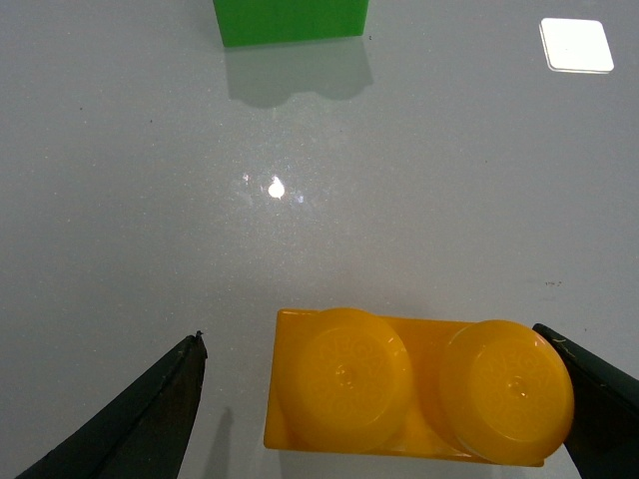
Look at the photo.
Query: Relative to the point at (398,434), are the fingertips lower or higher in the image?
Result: higher
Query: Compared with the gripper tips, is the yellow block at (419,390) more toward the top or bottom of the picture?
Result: bottom
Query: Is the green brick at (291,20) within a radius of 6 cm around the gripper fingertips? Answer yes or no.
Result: no
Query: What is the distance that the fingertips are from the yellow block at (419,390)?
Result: around 2.4 cm
